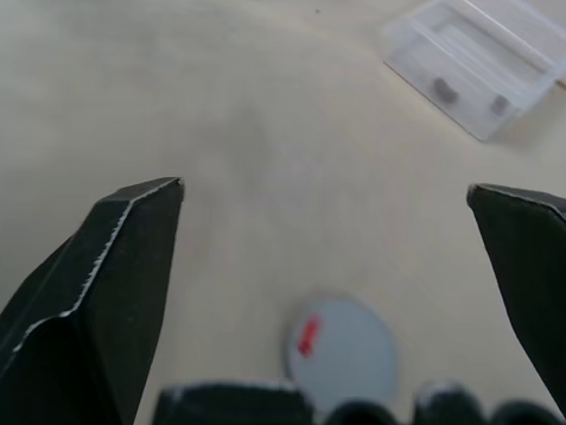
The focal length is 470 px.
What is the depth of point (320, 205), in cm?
24.1
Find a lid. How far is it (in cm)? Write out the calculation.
Position in the image: (342, 351)
Endpoints: (285, 361), (395, 344)
Apparent span = √((395 - 285)² + (361 - 344)²) = 111 px
Physical span ≈ 4.8 cm
Distance = focal length · physical span / apparent span = 470 · 4.8 / 111 = 20.3 cm
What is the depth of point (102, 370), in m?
0.061
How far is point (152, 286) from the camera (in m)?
0.081
